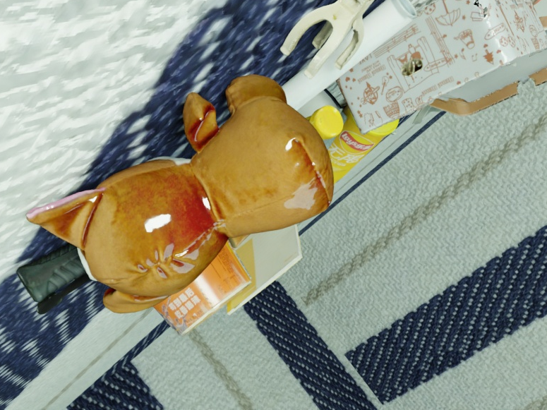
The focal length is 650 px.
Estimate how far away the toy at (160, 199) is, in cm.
47.0
